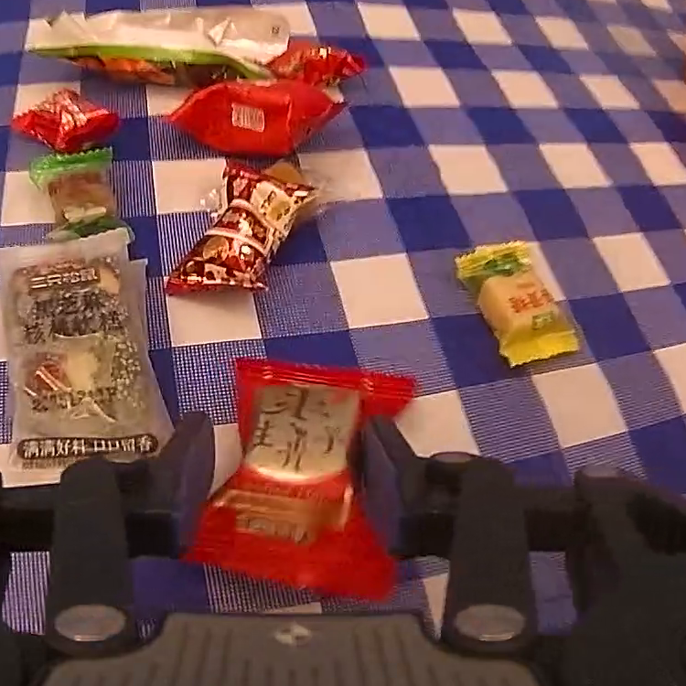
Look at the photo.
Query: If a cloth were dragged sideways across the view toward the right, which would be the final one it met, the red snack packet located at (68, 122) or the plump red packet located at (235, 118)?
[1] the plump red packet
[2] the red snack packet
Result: 1
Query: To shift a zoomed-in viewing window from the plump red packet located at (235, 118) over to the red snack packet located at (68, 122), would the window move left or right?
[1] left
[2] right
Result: 1
